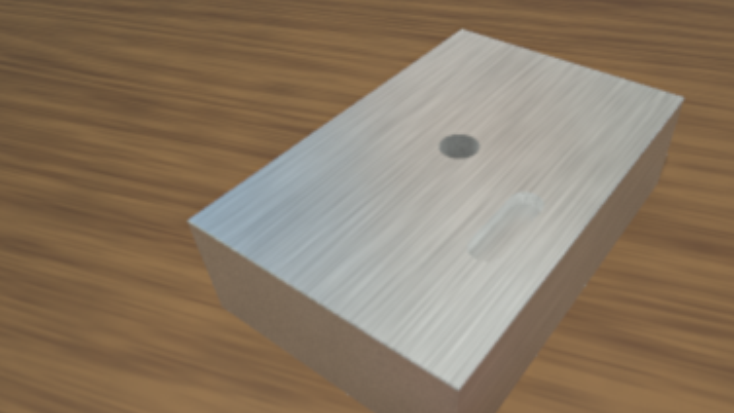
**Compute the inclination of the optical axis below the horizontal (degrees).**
42 degrees

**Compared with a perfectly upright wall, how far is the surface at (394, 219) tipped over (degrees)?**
90 degrees

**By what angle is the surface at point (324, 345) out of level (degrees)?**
90 degrees

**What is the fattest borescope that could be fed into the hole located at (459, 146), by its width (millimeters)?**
20 mm

